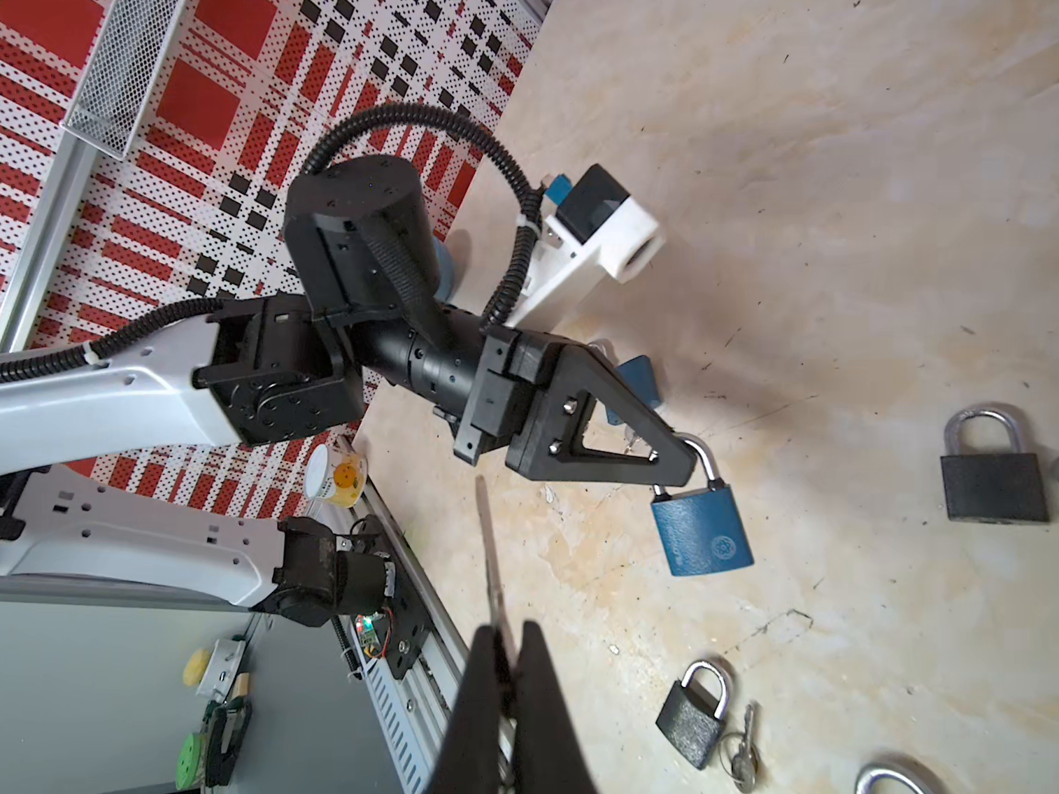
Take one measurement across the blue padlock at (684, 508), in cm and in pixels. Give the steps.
Actual size: about 3.5 cm
Edge pixels: (655, 518), (731, 494)
Size in the image = sqrt((731 - 655)^2 + (518 - 494)^2) = 80 px
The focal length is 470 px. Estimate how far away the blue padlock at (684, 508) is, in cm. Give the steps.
Distance from the camera = focal length * actual size / size in the image = 470 * 3.5 / 80 = 20.6 cm
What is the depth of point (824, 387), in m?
0.282
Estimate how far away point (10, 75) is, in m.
0.494
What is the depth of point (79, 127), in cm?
50.7
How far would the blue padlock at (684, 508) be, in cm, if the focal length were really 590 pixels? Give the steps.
Distance from the camera = focal length * actual size / size in the image = 590 * 3.5 / 80 = 25.8 cm
